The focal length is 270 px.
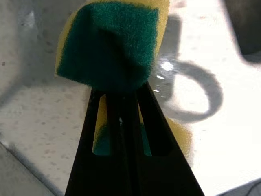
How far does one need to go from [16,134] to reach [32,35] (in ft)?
0.219

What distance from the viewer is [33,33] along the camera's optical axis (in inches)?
5.01

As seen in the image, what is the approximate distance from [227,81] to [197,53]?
3.0 cm

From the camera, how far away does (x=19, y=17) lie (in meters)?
0.122

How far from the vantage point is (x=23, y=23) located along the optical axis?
124 millimetres

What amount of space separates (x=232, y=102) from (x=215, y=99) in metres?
0.013

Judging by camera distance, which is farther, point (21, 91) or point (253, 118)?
point (253, 118)

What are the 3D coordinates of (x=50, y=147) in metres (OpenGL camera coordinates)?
(-0.053, -0.032, -0.169)

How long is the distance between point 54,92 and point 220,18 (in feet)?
0.326

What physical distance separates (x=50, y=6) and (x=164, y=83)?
0.077 meters

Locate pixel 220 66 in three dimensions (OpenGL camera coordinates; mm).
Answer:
(51, 18, -160)

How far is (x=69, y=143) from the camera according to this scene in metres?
0.170

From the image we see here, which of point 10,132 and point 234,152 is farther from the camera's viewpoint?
point 234,152

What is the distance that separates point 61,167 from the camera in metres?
0.181

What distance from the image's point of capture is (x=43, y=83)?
0.144 metres

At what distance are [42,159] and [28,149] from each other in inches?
0.50

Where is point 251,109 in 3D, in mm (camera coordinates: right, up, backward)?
(78, -7, -183)

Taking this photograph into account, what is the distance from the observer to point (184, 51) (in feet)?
0.493

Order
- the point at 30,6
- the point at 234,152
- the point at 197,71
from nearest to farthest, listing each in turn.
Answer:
the point at 30,6, the point at 197,71, the point at 234,152

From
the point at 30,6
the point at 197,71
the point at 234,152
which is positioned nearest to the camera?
the point at 30,6

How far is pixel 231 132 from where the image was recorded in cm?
19.1

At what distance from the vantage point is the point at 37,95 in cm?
14.6

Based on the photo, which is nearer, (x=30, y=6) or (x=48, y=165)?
(x=30, y=6)
